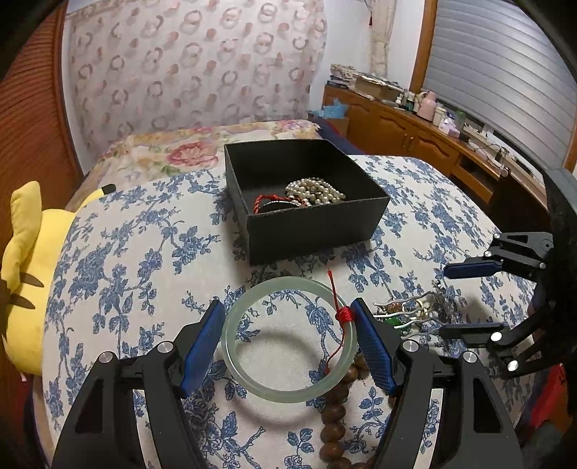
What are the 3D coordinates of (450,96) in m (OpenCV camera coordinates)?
(1.309, -1.200, 1.114)

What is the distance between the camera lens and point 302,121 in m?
1.326

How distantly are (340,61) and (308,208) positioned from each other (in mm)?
2454

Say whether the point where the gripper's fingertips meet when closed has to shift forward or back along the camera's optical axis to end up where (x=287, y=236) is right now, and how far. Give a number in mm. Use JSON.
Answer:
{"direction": "forward", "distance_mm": 40}

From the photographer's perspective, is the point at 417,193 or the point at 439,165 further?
the point at 439,165

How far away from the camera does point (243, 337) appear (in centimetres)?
14.4

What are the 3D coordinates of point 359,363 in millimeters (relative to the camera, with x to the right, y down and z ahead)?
(47, 79, 129)

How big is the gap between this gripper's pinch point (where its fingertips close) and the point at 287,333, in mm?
34

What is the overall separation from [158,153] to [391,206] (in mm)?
1103

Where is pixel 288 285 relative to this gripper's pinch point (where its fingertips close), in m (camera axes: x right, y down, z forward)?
(0.000, -0.010, 0.007)

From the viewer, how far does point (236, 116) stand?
1772 mm

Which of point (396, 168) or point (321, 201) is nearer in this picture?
point (321, 201)

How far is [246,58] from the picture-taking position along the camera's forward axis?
137.7cm

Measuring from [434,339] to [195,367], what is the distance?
0.183 m

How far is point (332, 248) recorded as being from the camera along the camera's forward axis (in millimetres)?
207

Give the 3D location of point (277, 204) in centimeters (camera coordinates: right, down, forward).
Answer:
(-1.2, -4.4, 23.0)

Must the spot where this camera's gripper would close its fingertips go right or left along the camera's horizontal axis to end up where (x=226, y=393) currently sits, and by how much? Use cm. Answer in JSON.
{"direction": "left", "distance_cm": 3.9}

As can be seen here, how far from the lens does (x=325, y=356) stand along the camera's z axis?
0.140m

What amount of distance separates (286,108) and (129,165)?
1615 mm

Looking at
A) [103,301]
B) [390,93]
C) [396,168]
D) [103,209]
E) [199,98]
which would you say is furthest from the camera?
[199,98]

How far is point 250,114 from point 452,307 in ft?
7.058

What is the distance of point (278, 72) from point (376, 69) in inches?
36.42

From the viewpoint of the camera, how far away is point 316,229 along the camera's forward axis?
0.578 ft

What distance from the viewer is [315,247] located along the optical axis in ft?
0.640

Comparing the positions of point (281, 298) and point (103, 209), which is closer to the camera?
point (281, 298)

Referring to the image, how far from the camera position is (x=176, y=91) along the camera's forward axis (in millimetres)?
1350

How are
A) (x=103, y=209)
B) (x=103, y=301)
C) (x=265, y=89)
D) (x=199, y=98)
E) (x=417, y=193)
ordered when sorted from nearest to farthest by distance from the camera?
(x=103, y=301), (x=103, y=209), (x=417, y=193), (x=199, y=98), (x=265, y=89)
